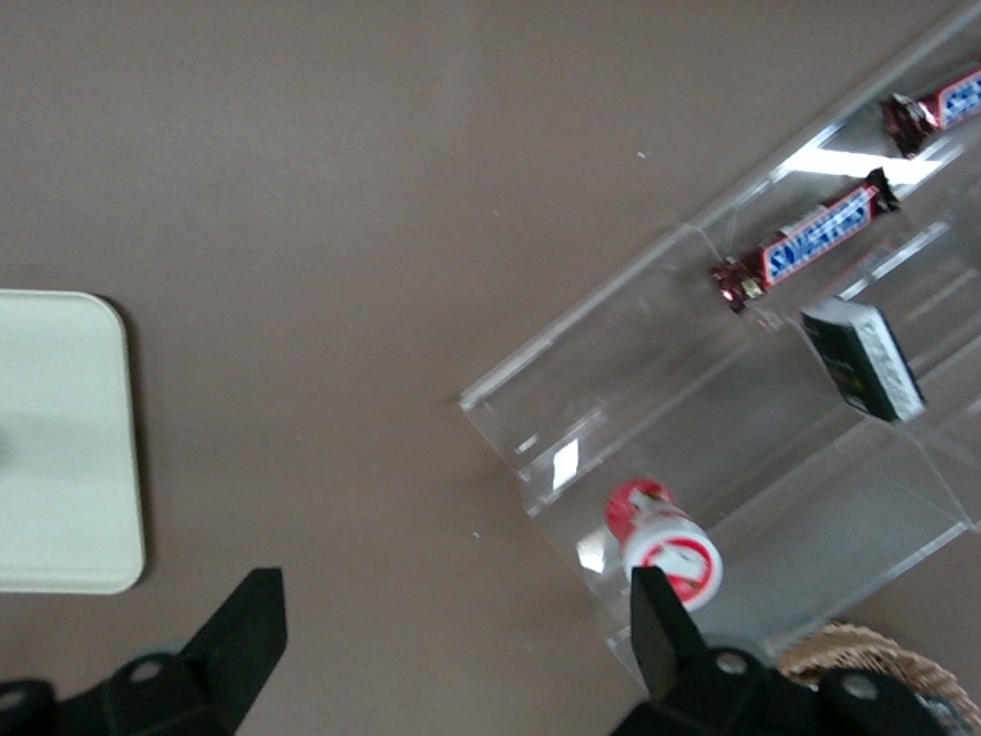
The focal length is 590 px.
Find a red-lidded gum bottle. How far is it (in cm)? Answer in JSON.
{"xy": [662, 543], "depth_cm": 34.3}
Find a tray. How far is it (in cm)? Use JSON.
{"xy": [62, 445], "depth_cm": 50.1}
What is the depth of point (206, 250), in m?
0.47
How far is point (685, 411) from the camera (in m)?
0.50
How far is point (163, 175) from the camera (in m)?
0.46
